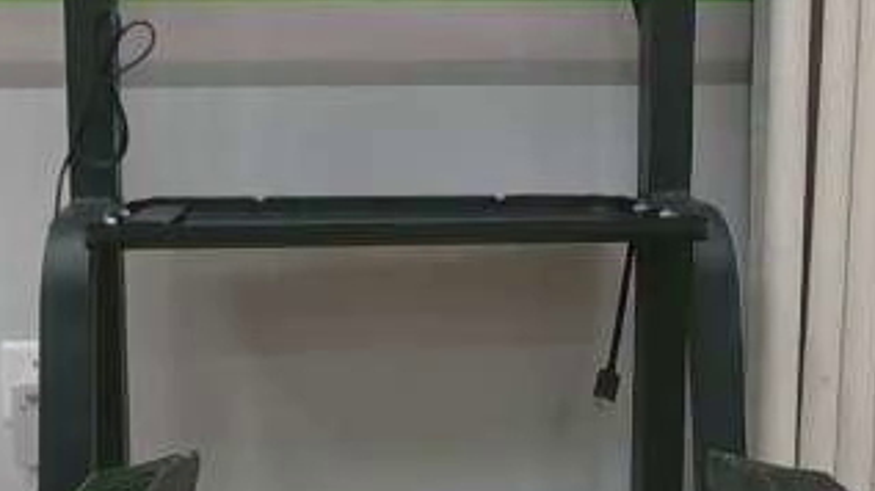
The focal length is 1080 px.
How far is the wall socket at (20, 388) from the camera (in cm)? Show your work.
Physical span ≈ 12.8 cm
Opposite edges: (20, 340), (20, 464)
Apparent span = 464 − 340 = 124 px
Distance from the camera = focal length × physical span ÷ apparent span = 1080 × 12.8 ÷ 124 = 111.5 cm
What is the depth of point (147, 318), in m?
1.095
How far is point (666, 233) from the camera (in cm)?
83.3
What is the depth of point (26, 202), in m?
1.074
